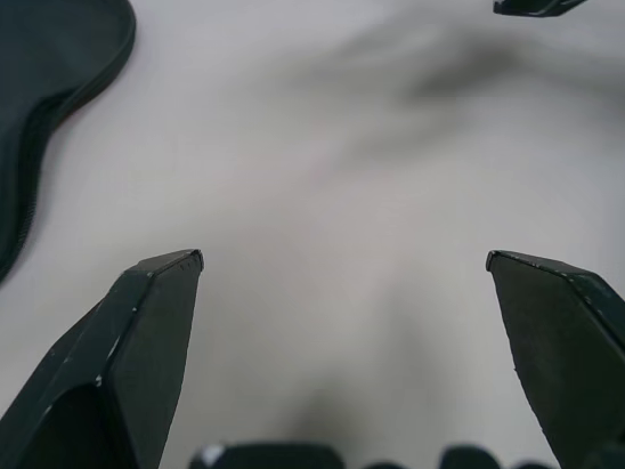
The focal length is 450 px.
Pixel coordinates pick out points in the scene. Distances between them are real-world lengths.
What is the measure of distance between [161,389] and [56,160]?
158 mm

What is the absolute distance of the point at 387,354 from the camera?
0.146m

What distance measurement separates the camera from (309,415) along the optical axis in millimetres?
130

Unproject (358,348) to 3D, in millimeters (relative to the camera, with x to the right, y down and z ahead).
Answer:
(15, 37, 147)

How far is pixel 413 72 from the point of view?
256 millimetres

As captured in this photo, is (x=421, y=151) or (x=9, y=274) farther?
(x=421, y=151)

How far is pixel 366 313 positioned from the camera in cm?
15.6

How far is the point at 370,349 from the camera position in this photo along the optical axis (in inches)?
5.81

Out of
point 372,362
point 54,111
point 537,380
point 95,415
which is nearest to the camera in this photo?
point 95,415

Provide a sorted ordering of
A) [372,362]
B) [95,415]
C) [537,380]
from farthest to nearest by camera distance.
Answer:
[372,362] → [537,380] → [95,415]

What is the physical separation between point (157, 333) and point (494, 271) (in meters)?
0.074

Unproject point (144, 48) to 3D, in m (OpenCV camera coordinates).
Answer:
(-0.096, -0.106, 0.250)

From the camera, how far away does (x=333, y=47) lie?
0.266 m

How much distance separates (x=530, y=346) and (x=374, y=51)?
0.225 meters

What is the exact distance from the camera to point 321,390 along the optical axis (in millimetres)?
136

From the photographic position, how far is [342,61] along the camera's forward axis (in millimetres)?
258

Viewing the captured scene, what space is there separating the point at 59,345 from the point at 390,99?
21.1 centimetres

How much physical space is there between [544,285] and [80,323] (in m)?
0.078

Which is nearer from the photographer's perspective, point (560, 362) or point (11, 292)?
point (560, 362)

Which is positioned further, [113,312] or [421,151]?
[421,151]

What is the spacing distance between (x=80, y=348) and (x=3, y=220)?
0.137m

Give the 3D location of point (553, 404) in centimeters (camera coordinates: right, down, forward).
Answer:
(4.0, 2.8, 7.4)

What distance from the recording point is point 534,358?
82 millimetres
